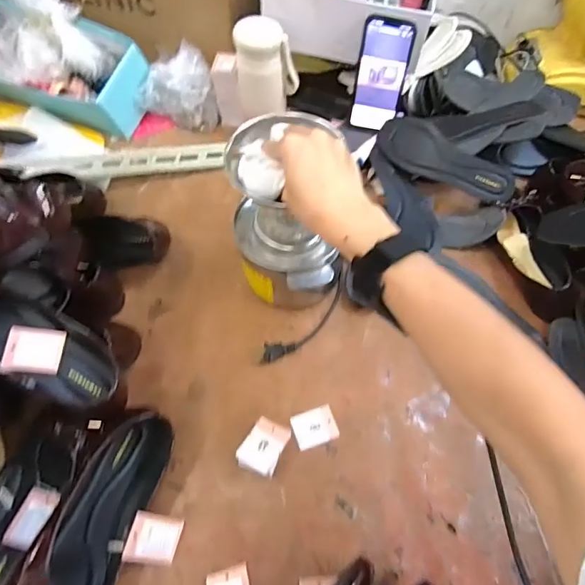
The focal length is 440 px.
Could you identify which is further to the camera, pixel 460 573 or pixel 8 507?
pixel 8 507

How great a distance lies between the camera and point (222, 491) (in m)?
0.494

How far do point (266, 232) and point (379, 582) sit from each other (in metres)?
0.399

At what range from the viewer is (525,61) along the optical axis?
82.6 centimetres

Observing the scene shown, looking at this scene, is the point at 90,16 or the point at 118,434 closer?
the point at 118,434

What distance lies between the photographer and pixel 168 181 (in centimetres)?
74.5

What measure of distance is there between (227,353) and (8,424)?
0.249 metres

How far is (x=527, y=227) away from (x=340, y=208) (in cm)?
44.9

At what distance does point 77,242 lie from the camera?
561mm

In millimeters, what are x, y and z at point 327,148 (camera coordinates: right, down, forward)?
(31, -120, 374)

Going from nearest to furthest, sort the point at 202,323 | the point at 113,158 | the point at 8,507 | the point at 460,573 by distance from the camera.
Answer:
the point at 460,573 → the point at 8,507 → the point at 202,323 → the point at 113,158

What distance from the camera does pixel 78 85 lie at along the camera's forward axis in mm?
793

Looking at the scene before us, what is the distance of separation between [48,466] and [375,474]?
0.362 m

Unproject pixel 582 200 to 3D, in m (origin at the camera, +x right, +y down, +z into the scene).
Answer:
(0.406, -0.128, 0.581)

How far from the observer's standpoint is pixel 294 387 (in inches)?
21.77

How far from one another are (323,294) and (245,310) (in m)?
0.109

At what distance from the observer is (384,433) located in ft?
1.691

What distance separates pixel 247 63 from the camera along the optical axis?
26.91 inches

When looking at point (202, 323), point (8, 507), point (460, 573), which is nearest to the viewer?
point (460, 573)

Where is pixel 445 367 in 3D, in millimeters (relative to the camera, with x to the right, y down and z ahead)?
(109, 53, 299)

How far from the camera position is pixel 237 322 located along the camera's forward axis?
599 millimetres

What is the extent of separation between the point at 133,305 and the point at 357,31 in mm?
520
